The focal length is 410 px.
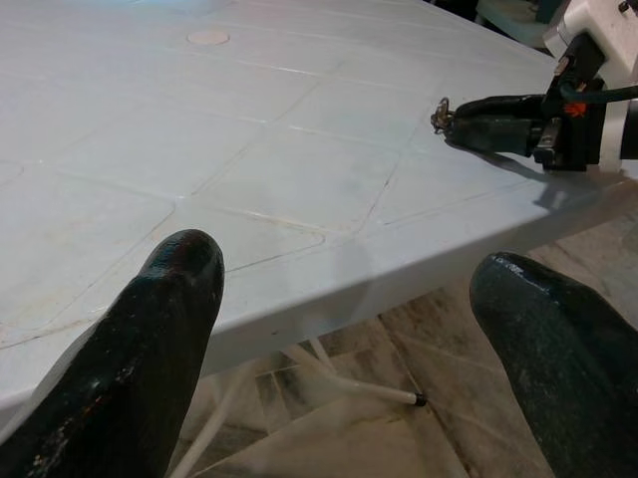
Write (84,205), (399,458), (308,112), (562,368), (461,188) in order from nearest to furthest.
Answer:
(562,368) → (84,205) → (461,188) → (308,112) → (399,458)

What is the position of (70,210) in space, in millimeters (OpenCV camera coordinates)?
(-155, -20, 246)

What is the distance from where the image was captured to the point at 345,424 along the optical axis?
33.84 inches

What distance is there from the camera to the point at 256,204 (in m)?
0.259

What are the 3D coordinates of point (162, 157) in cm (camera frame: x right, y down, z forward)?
(-11.6, -6.1, 29.1)

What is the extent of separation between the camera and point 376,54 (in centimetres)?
46.7

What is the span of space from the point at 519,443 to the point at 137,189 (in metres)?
0.937

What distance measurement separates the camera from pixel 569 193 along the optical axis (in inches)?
11.11

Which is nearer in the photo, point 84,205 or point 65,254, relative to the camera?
point 65,254

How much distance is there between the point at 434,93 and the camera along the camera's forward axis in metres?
0.396

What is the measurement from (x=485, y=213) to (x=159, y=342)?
24.4 cm

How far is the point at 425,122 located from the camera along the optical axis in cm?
34.8

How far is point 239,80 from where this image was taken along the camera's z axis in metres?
0.394

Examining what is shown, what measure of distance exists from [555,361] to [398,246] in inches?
6.71

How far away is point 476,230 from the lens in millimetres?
253

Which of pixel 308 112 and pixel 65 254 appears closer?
pixel 65 254

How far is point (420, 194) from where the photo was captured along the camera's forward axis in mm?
276

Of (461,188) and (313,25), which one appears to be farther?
(313,25)

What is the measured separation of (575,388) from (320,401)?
88.5 cm

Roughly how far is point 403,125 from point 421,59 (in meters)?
0.173

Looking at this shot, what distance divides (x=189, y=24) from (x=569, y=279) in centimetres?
56.1

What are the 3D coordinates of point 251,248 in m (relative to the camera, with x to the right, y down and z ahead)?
(-0.041, 0.004, 0.231)

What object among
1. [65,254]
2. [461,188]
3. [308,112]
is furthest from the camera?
[308,112]
